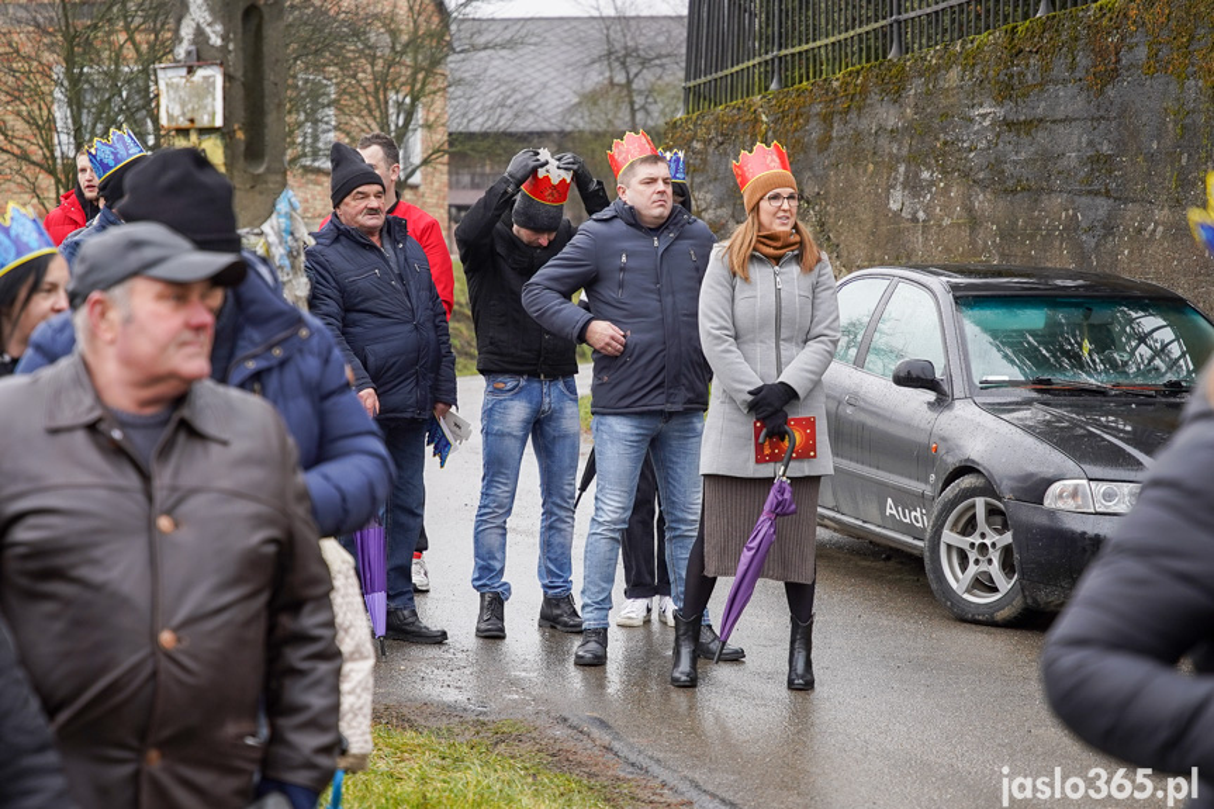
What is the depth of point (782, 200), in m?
12.633
